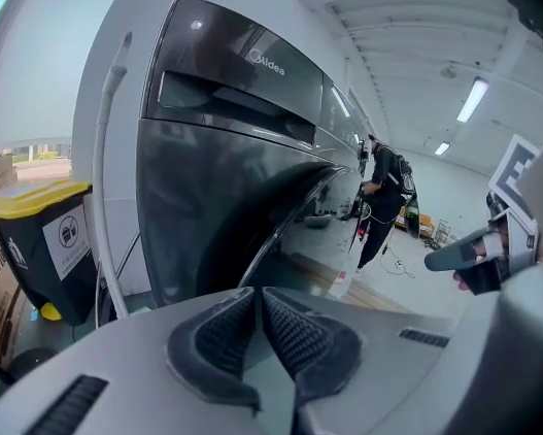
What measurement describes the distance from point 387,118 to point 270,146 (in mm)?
4778

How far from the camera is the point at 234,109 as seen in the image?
12.0 centimetres

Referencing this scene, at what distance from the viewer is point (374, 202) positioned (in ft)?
4.702

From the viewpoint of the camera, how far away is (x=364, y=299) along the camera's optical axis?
1.054 meters

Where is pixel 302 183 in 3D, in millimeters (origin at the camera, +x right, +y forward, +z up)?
(41, 198, 43)

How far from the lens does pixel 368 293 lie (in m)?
1.197

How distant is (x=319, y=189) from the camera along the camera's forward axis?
0.192 meters

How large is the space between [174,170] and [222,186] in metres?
0.045

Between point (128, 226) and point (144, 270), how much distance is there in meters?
0.239

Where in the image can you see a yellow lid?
(30,198)

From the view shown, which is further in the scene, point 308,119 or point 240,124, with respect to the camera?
point 308,119

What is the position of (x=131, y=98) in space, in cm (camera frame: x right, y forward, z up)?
(-61.4, 42.1, 53.3)

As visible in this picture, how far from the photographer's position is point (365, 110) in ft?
8.437

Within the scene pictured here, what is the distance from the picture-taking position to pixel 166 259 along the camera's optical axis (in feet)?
0.416

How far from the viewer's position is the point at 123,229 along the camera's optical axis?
0.464 meters

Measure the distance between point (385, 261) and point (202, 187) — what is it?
9.348 feet

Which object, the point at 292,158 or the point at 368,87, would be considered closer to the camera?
the point at 292,158

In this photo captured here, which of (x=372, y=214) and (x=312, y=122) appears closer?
(x=312, y=122)
